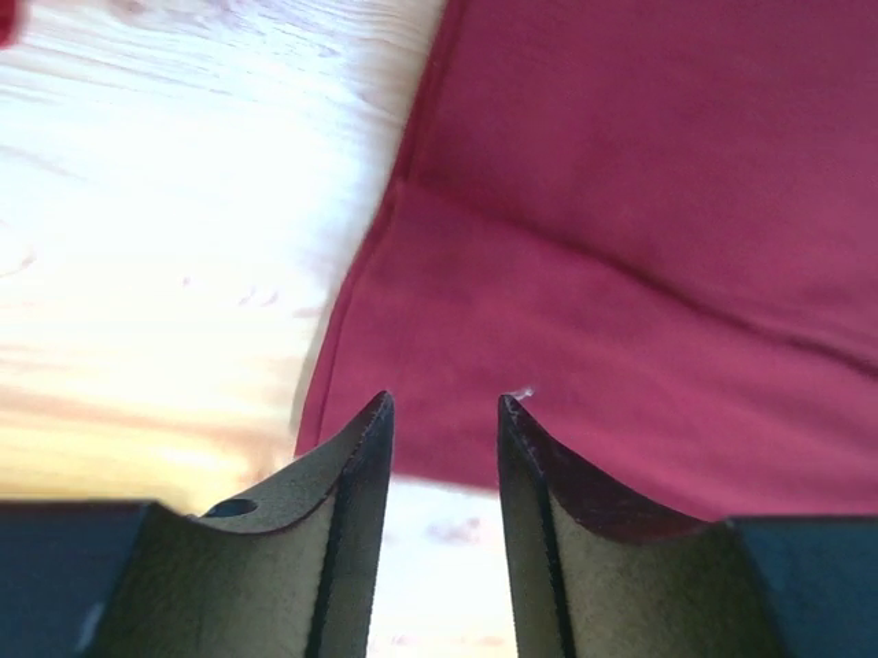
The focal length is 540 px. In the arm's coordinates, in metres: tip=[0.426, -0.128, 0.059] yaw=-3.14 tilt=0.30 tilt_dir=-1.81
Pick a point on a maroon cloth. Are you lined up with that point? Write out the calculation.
Maroon cloth: at (626, 226)
Going straight down, the gripper lands at: (436, 333)
Error right in the picture ~ 0.056 m
Error up in the picture ~ 0.039 m
Picture right, in the arm's axes = (cos(yaw), sin(yaw)) = (cos(-3.14), sin(-3.14)) = (-1.000, -0.002)
Picture up, in the arm's axes = (-sin(yaw), cos(yaw)) = (0.002, -1.000)
Move = error right * picture right + error up * picture up = 0.056 * (-1.000, -0.002) + 0.039 * (0.002, -1.000) = (-0.056, -0.039) m
Target = tip + move = (0.426, -0.128) + (-0.056, -0.039) = (0.370, -0.167) m
Distance to move = sqrt((-0.056)**2 + (-0.039)**2) = 0.068 m
Lined up (within 0.02 m)? 0.068 >= 0.02, so no
